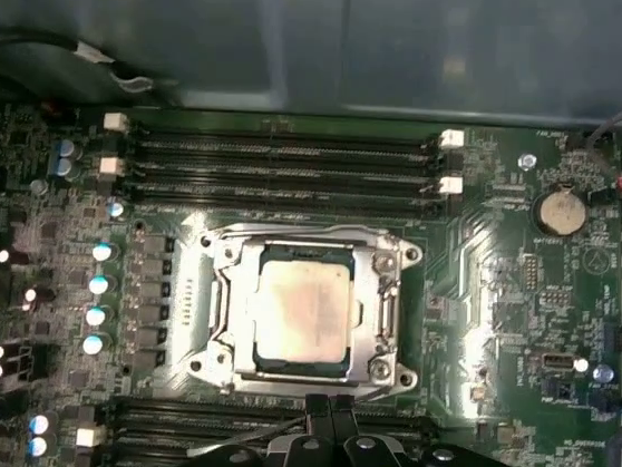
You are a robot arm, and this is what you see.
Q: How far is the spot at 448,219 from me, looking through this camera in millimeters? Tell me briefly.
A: Close to 204 millimeters.
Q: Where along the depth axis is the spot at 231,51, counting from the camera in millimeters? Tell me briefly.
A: It's about 165 millimeters away.
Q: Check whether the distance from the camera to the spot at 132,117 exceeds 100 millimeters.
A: yes
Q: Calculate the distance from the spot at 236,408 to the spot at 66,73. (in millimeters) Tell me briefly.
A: I'd say 161 millimeters.
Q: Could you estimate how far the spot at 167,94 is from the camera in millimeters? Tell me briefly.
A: Close to 205 millimeters.
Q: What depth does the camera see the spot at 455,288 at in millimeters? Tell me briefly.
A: Maybe 200 millimeters.
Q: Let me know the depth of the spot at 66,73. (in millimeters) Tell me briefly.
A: Close to 183 millimeters.
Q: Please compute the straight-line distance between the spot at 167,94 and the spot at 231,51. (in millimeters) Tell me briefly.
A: My estimate is 54 millimeters.
